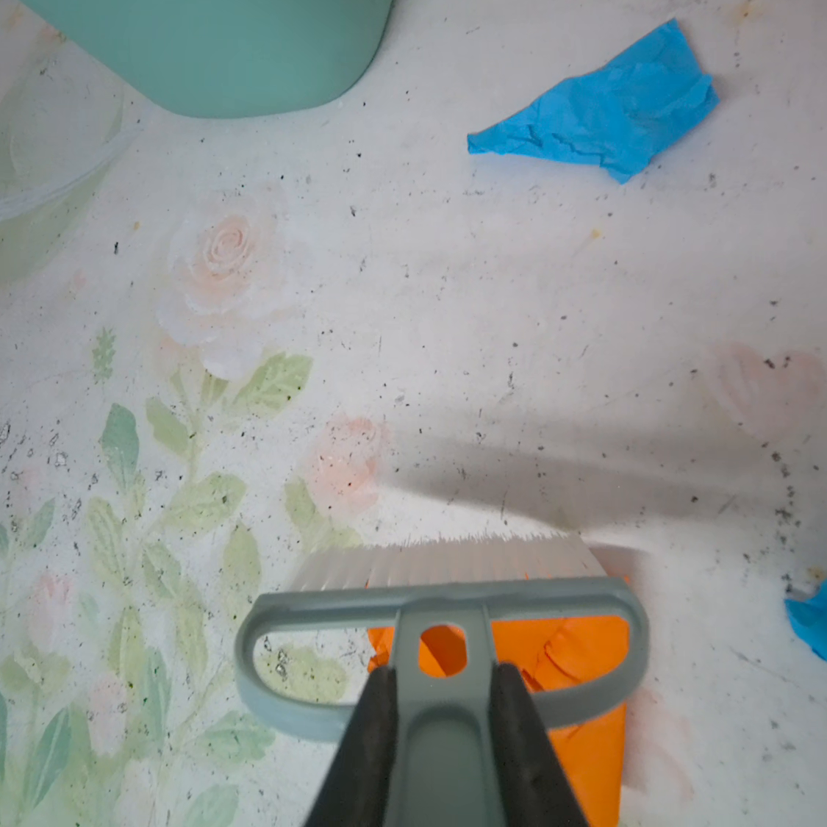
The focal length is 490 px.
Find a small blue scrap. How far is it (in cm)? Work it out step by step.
Pixel: (617, 115)
Edge pixels: (569, 79), (627, 180)
Size in the image = sqrt((627 - 569)**2 + (180 - 79)**2) = 116 px
True size ~ 5.0 cm
Distance from the camera = focal length * true size / size in the image = 490 * 5.0 / 116 = 21.1 cm
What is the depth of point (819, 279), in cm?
17.7
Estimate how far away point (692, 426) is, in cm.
18.4
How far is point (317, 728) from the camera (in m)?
0.103
